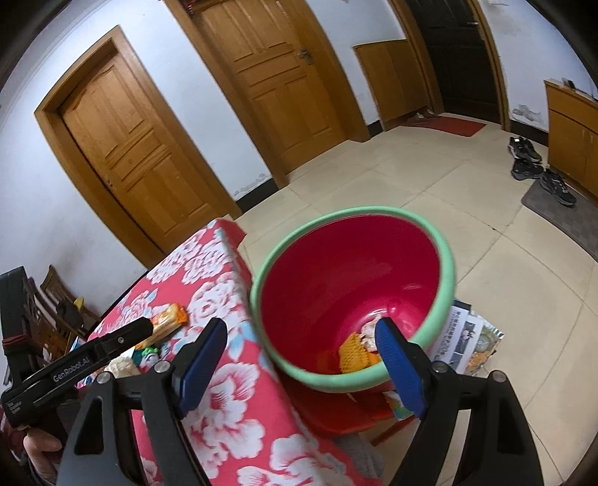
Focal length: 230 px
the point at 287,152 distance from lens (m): 1.87
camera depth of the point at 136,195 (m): 1.57
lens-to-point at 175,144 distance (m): 1.45
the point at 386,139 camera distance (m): 1.69
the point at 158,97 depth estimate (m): 1.05
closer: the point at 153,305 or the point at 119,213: point at 153,305
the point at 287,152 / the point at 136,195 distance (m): 1.40
